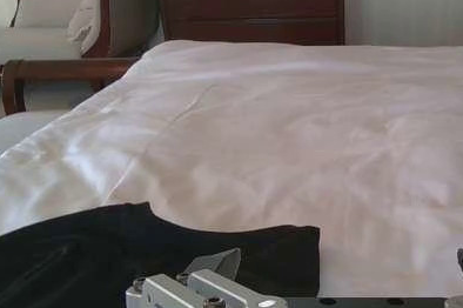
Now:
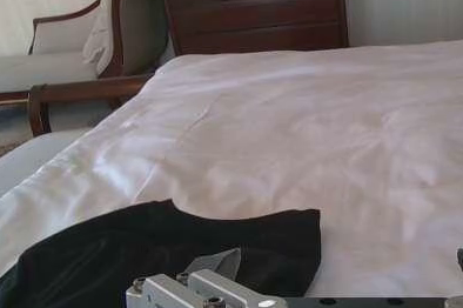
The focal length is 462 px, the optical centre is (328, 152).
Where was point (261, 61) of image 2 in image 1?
[256, 53]
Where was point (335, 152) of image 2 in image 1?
[335, 158]
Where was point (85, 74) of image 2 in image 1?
[68, 52]
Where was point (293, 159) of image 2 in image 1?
[288, 163]
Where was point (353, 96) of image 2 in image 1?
[354, 98]
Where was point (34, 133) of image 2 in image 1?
[7, 111]
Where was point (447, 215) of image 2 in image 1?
[462, 242]
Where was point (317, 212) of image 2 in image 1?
[317, 230]
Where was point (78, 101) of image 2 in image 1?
[56, 80]
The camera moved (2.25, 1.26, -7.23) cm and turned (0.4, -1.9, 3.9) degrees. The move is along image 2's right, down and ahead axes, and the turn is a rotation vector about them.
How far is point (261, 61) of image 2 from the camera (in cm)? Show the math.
Match in image 1: (256, 53)
Lens distortion: small
With the camera's turn undone = (256, 53) rotated by (-0.4, 1.9, -3.9) degrees = (265, 61)
Disparity in x = 265 - 261 = 4 px, too small to triangulate
Estimated depth: about 134.9 cm
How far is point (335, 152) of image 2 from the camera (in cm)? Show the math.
Match in image 1: (335, 158)
Lens distortion: small
With the camera's turn undone = (335, 158) rotated by (-0.4, 1.9, -3.9) degrees = (351, 160)
Disparity in x = 351 - 335 = 16 px
Pixels from centre = 351 - 328 = 23 px
Depth = (focal length * move right - pixels from centre * move ahead) / disparity = (462 * 2.25 - 23 * (-7.23)) / 16 = (1039.5 - (-166.29)) / 16 = 1205.79 / 16 = 75.4 cm
